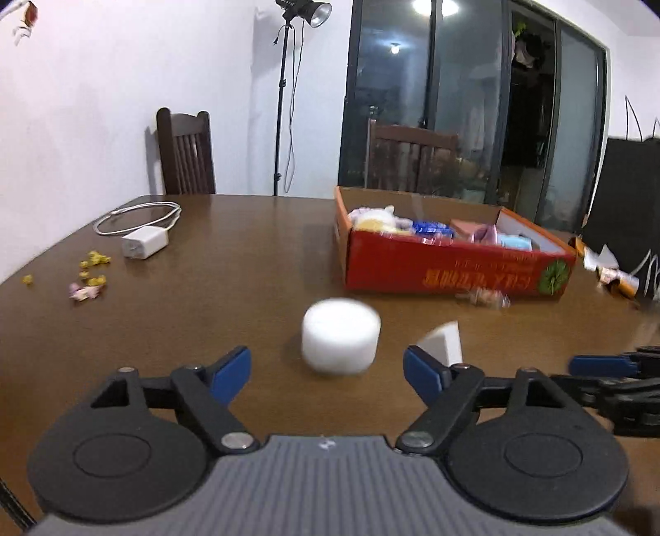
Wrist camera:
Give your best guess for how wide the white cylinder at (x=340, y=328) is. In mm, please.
Somewhere near 56 mm.
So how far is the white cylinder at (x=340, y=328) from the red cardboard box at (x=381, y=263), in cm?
Somewhere around 12.3 cm.
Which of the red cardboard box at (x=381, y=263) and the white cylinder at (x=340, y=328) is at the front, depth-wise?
Should be the white cylinder.
